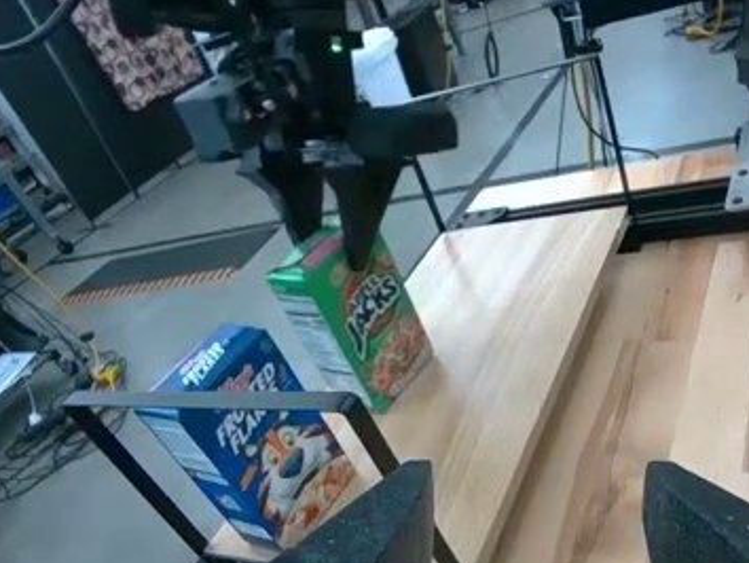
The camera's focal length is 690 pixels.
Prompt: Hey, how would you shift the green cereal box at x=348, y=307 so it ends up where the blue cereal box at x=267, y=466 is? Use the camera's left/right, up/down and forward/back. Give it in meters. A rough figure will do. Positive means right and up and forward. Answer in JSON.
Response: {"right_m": -0.03, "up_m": -0.10, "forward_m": -0.07}

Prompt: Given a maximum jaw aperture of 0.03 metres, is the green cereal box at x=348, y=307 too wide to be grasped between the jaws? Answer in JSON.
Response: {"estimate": true}

